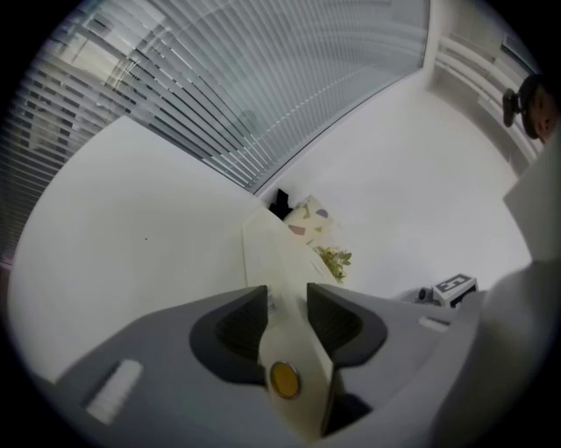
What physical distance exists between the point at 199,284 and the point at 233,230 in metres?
0.125

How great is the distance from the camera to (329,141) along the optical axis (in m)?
0.546

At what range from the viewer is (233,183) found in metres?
0.429

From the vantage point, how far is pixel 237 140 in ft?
1.218

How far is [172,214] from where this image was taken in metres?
0.125

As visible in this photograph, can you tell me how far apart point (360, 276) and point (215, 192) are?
704 millimetres

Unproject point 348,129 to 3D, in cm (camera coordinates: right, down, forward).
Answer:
(33.8, -48.2, 54.3)

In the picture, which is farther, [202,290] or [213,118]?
[213,118]

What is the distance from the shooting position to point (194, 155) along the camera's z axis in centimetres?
32.4

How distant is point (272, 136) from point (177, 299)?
20.52 inches

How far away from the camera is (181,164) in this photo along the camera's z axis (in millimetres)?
211

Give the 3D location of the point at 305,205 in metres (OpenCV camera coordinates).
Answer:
(0.105, -0.082, 0.571)

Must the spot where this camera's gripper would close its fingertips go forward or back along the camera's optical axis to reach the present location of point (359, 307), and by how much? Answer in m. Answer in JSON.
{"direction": "back", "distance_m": 0.057}

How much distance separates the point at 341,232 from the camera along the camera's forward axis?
65.4 centimetres

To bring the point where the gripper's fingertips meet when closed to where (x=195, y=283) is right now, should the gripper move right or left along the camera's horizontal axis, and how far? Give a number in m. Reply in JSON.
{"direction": "left", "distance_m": 0.086}

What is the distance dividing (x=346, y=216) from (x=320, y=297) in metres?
0.662

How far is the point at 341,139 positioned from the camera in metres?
0.579

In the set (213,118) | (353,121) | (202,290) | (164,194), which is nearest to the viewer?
(202,290)

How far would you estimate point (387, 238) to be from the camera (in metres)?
0.549

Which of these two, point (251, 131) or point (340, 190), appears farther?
point (340, 190)

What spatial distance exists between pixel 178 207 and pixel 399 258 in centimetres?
81.3

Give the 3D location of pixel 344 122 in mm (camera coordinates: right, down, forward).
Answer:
(300, -484, 499)

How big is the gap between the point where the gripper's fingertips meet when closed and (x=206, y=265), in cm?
8.9

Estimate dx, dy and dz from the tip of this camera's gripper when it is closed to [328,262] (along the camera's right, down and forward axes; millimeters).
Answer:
(187, 107, 414)

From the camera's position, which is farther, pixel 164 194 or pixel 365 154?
pixel 365 154

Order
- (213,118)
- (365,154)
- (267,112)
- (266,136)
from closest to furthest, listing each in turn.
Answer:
1. (213,118)
2. (267,112)
3. (266,136)
4. (365,154)

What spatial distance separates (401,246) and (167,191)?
2.750 feet
